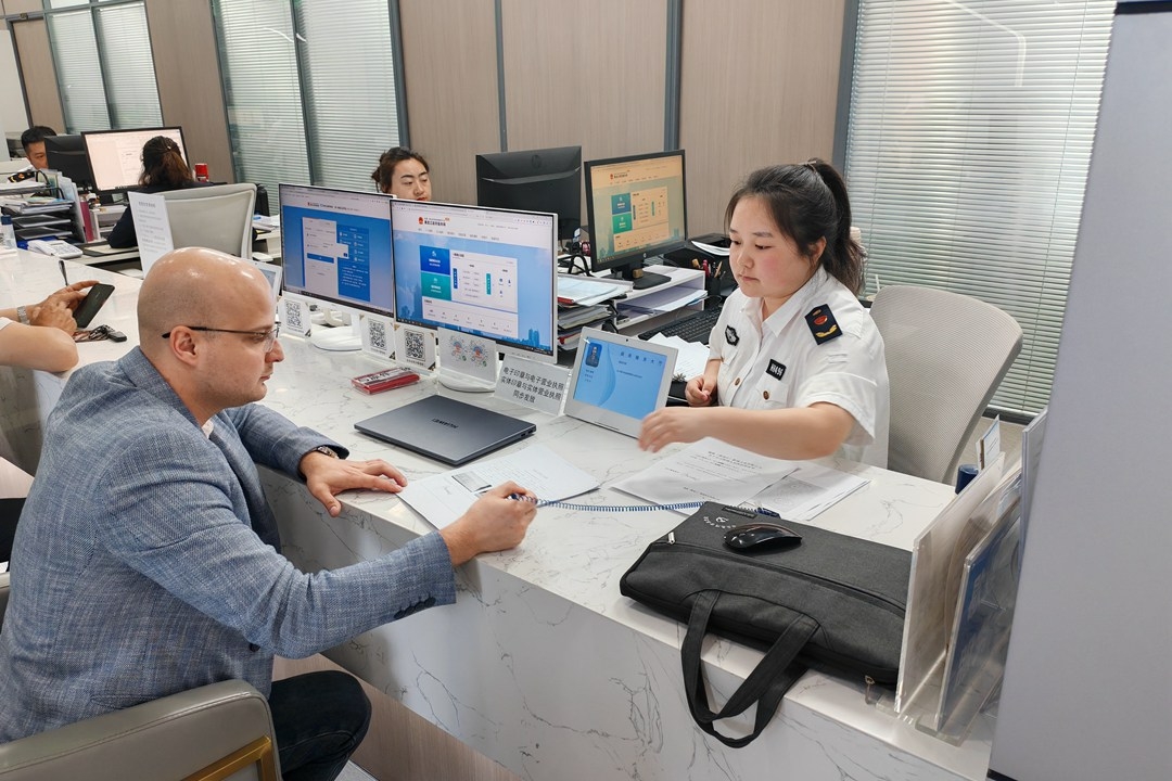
Does the black laptop bag fit in 20 cm of space side to side? (yes/no)
=> No
Which is of larger size, the white paper document @ (493, 473) or the man's eyeglasses?
=> The white paper document
ok so the man's eyeglasses and the white paper document @ (493, 473), which one is further away from the camera in this shot
=> The white paper document
Q: distance between the man's eyeglasses @ (255, 335) and the white paper document @ (493, 473) in centimeters?
=> 43 cm
Actual length of the silver laptop, please. In centimeters, please.
=> 29 cm
From the camera's point of view, which is nearer: the silver laptop or the black laptop bag?
=> The black laptop bag
